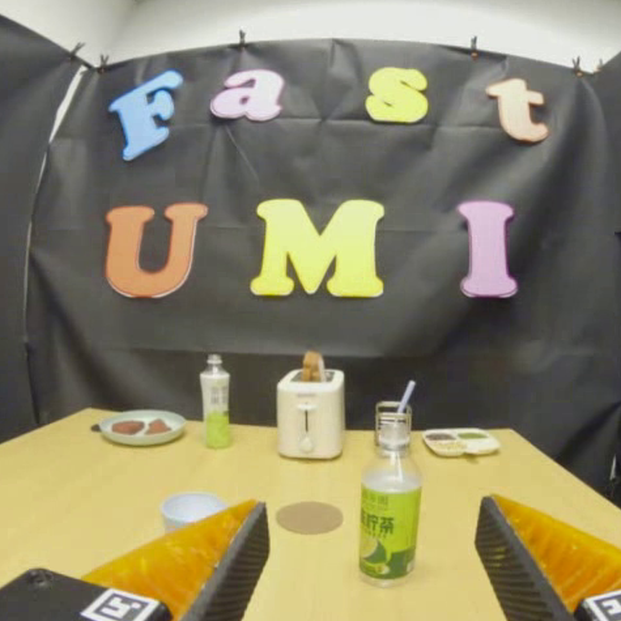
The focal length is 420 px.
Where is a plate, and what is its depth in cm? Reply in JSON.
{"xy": [145, 416], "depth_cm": 91.2}
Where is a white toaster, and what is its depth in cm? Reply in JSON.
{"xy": [307, 399], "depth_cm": 76.0}
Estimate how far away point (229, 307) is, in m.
1.066
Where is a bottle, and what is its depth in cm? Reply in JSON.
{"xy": [390, 514], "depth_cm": 36.7}
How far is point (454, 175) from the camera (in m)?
1.105
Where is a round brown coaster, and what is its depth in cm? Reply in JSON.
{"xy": [302, 517], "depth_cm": 52.9}
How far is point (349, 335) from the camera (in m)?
1.084
